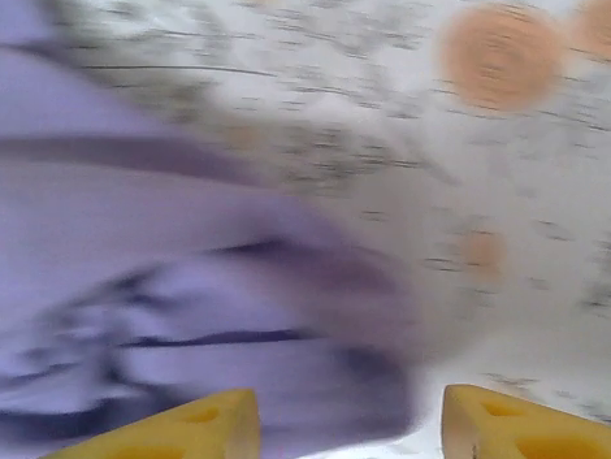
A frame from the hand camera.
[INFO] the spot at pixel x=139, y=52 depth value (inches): 8
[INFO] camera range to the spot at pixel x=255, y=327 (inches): 7
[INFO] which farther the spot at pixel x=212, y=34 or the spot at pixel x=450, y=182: spot at pixel x=212, y=34
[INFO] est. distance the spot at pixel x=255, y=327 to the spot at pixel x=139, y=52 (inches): 4
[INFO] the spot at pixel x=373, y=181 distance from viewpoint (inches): 7
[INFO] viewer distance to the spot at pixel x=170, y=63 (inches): 8
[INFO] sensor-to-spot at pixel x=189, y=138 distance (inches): 7
